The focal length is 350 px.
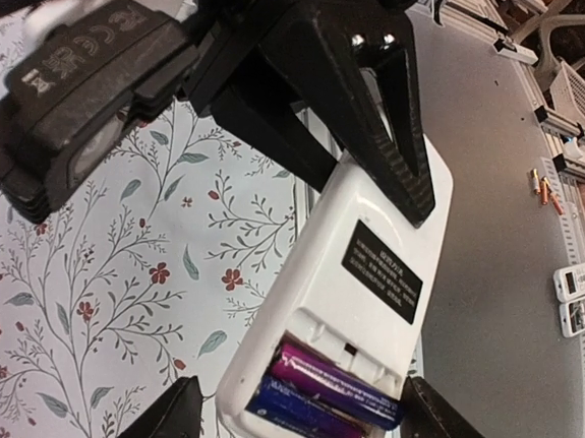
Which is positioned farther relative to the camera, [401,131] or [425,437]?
[401,131]

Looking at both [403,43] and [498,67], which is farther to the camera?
[498,67]

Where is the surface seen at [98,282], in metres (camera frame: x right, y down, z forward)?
(-0.165, 0.053, 0.260)

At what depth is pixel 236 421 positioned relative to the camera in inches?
2.71

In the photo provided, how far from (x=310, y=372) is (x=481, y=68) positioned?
0.651 meters

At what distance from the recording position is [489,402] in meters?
0.315

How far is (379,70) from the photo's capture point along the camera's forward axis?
0.399 ft

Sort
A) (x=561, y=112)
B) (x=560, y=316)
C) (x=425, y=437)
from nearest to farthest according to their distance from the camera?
(x=425, y=437) → (x=560, y=316) → (x=561, y=112)

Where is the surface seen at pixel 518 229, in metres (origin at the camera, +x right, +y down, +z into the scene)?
(0.316, 0.014, 0.415)

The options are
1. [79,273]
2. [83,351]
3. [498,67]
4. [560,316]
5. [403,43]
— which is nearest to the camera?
[403,43]

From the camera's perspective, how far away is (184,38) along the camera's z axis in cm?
6.9

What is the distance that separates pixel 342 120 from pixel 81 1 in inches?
2.94

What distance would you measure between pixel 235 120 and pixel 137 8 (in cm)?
6.0

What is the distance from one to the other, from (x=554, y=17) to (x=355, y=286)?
1695 mm

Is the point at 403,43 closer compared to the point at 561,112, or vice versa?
the point at 403,43

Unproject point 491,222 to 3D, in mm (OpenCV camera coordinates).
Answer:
(260, 4, 402)

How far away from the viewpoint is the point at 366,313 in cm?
9.3

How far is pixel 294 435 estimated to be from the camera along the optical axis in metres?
0.074

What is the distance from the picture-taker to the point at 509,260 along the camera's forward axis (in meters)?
0.390

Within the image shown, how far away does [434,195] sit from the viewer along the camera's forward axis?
13.0 centimetres

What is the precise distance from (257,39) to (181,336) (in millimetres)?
243

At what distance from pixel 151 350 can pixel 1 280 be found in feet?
0.507

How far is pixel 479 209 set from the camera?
1.319 feet
